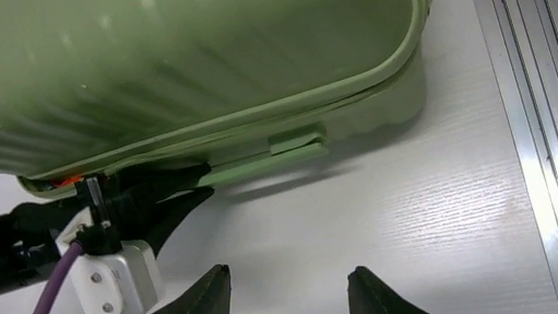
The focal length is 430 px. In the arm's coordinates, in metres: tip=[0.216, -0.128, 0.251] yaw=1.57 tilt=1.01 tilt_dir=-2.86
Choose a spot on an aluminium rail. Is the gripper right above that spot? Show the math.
Aluminium rail: pixel (551, 131)
Going straight down, the gripper lands at: (408, 261)
Gap right in the picture ≈ 0.120 m
Gap up in the picture ≈ 0.106 m
Picture right, in the arm's axes = (cos(yaw), sin(yaw)) = (cos(1.57), sin(1.57)) = (0.001, 1.000)
Picture up, in the arm's axes = (-sin(yaw), cos(yaw)) = (-1.000, 0.001)
Move = gap right × picture right + gap up × picture up = 0.120 × (0.001, 1.000) + 0.106 × (-1.000, 0.001) = (-0.106, 0.120) m
Target = tip + move = (0.216, -0.128) + (-0.106, 0.120) = (0.110, -0.008) m
Distance to move = √((-0.106)² + 0.120²) = 0.160 m
Lined up (within 0.02 m)? 0.160 ≥ 0.02, so no
